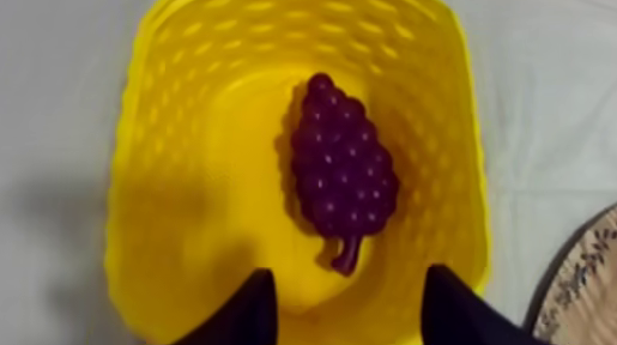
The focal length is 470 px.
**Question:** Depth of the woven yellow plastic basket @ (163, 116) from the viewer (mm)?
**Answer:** I'd say 281 mm.

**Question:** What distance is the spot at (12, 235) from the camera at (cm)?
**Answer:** I'd say 31.7 cm.

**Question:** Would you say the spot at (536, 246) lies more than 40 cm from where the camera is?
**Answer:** no

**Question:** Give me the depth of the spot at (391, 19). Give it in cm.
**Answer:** Roughly 29.2 cm.

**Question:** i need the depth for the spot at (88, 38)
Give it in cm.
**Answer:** Depth: 36.9 cm.

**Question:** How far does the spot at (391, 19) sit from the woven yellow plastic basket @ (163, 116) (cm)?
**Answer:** Straight line: 16.0 cm.

